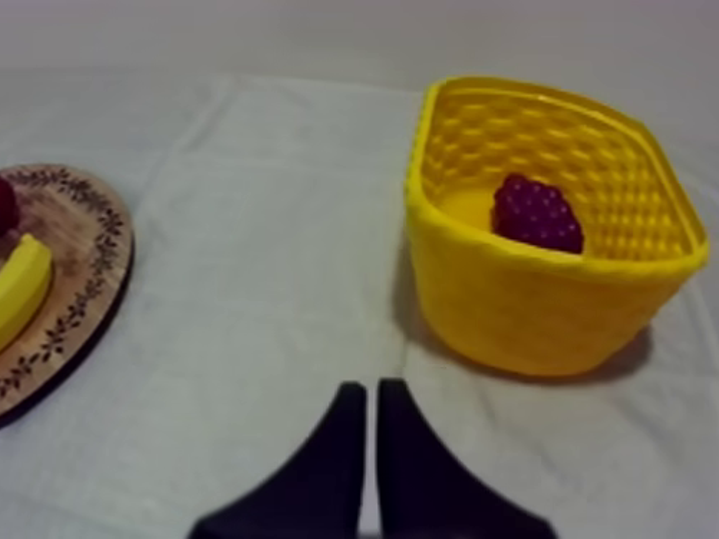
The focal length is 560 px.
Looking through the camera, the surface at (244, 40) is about 60.4 cm away.
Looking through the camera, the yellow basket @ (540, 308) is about 27.8 cm away.
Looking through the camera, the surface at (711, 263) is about 42.3 cm away.
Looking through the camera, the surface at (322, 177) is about 47.7 cm away.
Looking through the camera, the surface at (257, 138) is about 52.4 cm away.
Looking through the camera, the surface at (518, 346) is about 30.6 cm away.
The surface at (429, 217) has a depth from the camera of 27.2 cm.
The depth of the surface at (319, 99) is 58.7 cm.
